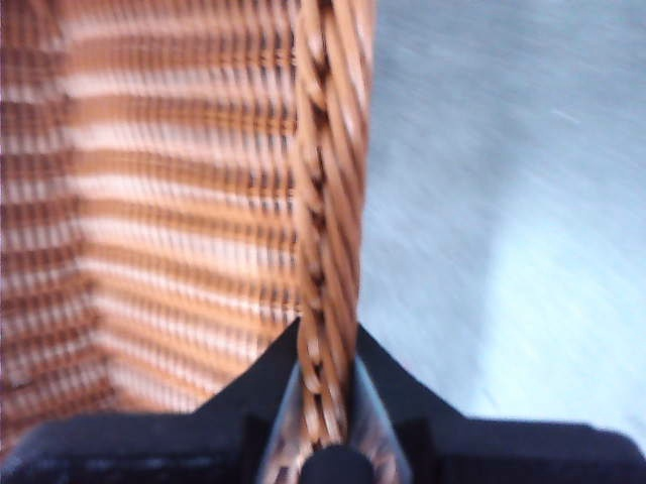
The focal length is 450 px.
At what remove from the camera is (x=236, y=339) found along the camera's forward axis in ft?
0.657

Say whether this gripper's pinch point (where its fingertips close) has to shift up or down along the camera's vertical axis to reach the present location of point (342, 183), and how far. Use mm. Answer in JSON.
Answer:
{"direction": "up", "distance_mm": 38}

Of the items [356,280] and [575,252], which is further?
[575,252]

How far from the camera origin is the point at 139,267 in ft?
0.707

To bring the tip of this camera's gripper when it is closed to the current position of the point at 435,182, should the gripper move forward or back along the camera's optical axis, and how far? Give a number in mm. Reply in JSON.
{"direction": "forward", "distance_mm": 38}

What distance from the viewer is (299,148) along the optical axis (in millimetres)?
102

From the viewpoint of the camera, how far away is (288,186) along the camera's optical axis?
0.173 meters

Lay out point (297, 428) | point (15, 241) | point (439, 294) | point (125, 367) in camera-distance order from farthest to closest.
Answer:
point (125, 367)
point (15, 241)
point (439, 294)
point (297, 428)

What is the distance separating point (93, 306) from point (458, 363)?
18.2 centimetres

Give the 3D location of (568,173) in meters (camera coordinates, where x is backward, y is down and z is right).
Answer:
(-0.156, -0.023, 0.081)

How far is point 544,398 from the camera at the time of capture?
185mm

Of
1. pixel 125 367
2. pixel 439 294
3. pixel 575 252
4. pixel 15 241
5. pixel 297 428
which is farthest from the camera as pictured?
pixel 125 367

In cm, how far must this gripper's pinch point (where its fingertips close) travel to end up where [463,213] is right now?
7.3

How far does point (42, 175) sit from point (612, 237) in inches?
9.42

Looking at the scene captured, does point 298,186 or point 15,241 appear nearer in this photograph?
point 298,186

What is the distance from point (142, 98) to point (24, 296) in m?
0.112

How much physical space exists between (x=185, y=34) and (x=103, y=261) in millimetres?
117

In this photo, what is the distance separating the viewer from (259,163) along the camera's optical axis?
0.576ft

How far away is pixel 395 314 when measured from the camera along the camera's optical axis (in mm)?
195

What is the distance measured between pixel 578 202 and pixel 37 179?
0.228 m

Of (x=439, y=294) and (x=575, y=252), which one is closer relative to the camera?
(x=575, y=252)

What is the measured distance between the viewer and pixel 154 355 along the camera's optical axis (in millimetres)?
226

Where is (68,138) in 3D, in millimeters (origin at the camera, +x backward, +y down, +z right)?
(-213, -48, -122)

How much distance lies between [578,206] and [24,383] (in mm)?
252

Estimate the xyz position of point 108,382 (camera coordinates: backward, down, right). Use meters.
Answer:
(-0.243, 0.076, -0.118)

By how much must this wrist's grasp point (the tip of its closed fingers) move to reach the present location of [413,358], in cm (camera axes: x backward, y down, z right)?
(-6.5, 2.6, 3.6)

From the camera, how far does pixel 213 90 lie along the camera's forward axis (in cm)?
17.5
